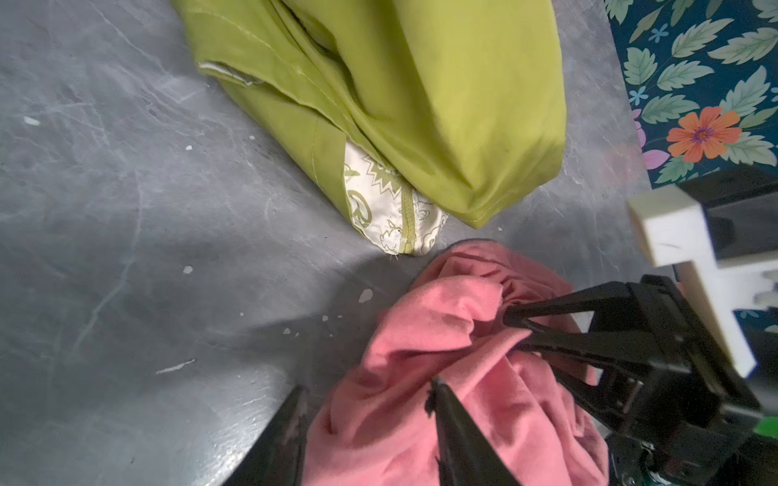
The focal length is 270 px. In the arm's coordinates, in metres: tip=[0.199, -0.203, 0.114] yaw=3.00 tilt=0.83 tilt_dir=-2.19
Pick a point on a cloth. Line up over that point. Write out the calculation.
Cloth: pixel (442, 357)
Going straight down, the gripper lands at: (301, 362)
Offset right in the picture ≈ 0.065 m
Offset up in the picture ≈ 0.006 m
Picture right, in the arm's axes = (cos(yaw), sin(yaw)) = (cos(3.00), sin(3.00)) = (-0.990, 0.141)
Picture up, in the arm's axes = (-sin(yaw), cos(yaw)) = (-0.141, -0.990)
Move = offset right * picture right + offset up * picture up = 0.065 * (-0.990, 0.141) + 0.006 * (-0.141, -0.990) = (-0.065, 0.003) m
New position = tip + move = (0.199, -0.203) + (-0.065, 0.003) = (0.134, -0.200) m
Length of the move = sqrt((-0.065)^2 + 0.003^2) = 0.065 m
Lined up already (within 0.02 m)? 0.065 >= 0.02, so no
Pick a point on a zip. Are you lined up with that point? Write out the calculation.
Zip: pixel (408, 215)
Going straight down, the gripper lands at: (301, 362)
Offset right in the picture ≈ 0.077 m
Offset up in the picture ≈ 0.105 m
Picture right, in the arm's axes = (cos(yaw), sin(yaw)) = (cos(3.00), sin(3.00)) = (-0.990, 0.141)
Picture up, in the arm's axes = (-sin(yaw), cos(yaw)) = (-0.141, -0.990)
Move = offset right * picture right + offset up * picture up = 0.077 * (-0.990, 0.141) + 0.105 * (-0.141, -0.990) = (-0.091, -0.093) m
New position = tip + move = (0.199, -0.203) + (-0.091, -0.093) = (0.108, -0.296) m
Length of the move = sqrt((-0.091)^2 + (-0.093)^2) = 0.130 m
Lined up (within 0.02 m)? 0.130 >= 0.02, so no
